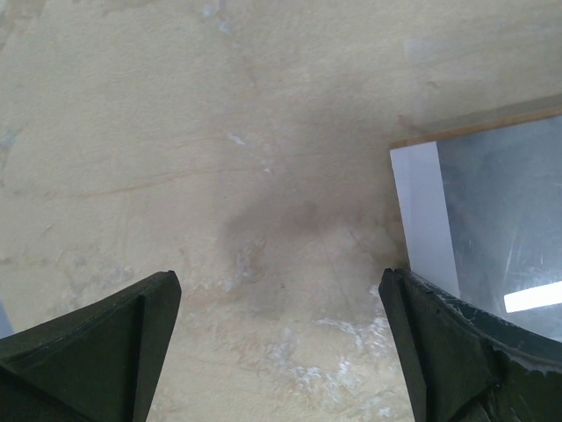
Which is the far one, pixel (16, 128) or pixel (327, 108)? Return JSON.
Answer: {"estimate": "pixel (16, 128)"}
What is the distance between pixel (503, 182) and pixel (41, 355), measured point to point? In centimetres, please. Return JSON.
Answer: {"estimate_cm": 13.6}
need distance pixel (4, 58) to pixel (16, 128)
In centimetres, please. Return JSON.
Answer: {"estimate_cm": 3.6}
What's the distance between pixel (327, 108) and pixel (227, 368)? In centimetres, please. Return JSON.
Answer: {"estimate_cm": 13.9}
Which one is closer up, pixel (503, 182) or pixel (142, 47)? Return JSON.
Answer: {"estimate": "pixel (503, 182)"}
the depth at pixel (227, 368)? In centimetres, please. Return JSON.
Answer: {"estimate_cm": 19.6}
